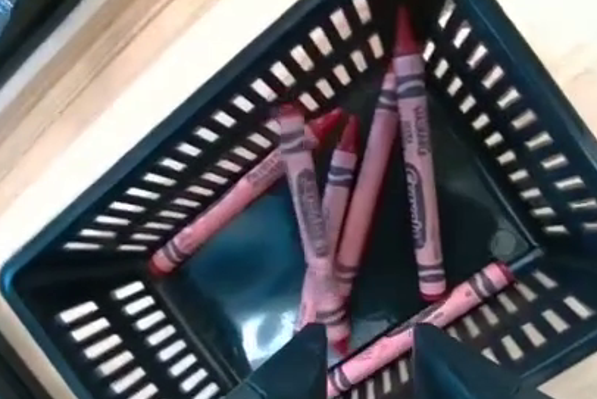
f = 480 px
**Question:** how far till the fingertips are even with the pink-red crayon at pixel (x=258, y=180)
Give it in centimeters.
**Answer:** About 7.1 centimeters.

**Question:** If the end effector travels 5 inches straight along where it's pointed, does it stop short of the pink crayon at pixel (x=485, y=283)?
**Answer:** No.

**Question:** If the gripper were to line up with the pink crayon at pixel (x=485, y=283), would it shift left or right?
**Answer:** Right.

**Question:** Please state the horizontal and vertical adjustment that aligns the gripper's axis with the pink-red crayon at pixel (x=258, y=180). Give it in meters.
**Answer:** 0.036 meters left, then 0.026 meters up.

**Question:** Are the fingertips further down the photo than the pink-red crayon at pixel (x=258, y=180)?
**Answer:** Yes.

